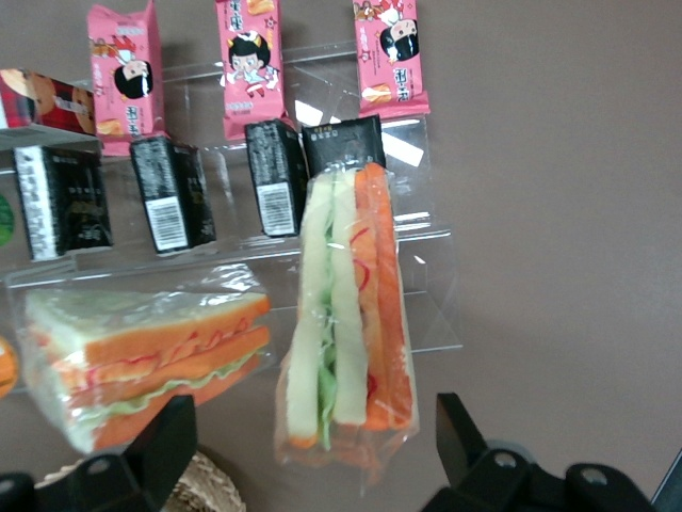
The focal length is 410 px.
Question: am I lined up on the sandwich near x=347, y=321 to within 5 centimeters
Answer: Yes

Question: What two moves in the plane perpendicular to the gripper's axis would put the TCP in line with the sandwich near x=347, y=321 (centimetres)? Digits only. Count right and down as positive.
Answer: (1.1, -2.1)

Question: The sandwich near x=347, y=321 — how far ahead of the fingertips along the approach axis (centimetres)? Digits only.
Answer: 2.9

